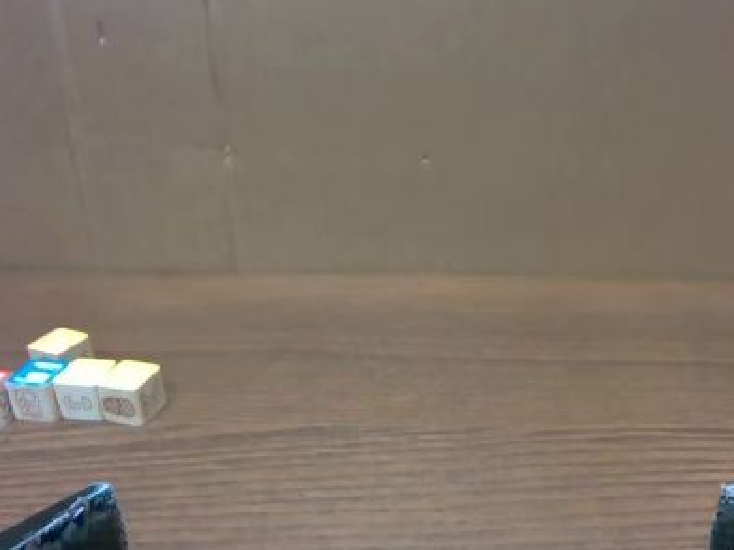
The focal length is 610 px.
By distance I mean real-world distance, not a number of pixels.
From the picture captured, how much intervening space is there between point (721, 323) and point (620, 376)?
0.149 meters

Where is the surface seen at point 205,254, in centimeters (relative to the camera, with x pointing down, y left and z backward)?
(-2.1, 16.6, -64.9)

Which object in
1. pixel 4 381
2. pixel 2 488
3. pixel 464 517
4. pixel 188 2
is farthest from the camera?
pixel 188 2

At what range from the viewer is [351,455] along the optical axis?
380mm

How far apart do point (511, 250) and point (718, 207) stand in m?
0.215

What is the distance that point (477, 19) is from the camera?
1.772 feet

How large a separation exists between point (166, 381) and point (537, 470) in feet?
0.908

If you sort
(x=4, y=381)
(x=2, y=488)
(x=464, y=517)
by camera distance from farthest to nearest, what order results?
(x=4, y=381) > (x=2, y=488) > (x=464, y=517)

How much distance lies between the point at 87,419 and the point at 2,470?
5.7 centimetres

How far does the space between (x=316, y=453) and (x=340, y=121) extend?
0.326 metres

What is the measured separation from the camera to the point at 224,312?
567 mm

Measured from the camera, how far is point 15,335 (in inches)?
21.11

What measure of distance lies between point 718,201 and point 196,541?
1.856 ft

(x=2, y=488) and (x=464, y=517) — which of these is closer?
(x=464, y=517)

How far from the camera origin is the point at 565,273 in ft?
2.079

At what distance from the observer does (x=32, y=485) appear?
368mm

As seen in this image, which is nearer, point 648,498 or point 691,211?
point 648,498

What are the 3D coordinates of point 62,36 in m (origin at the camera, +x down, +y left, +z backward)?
(-0.213, 0.270, -0.571)

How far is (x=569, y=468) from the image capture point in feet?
1.185

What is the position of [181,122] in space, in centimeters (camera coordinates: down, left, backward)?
(-14.4, 17.4, -59.5)

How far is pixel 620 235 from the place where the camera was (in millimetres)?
614

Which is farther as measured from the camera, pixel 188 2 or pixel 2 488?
pixel 188 2

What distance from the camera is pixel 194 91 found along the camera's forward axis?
0.582 meters
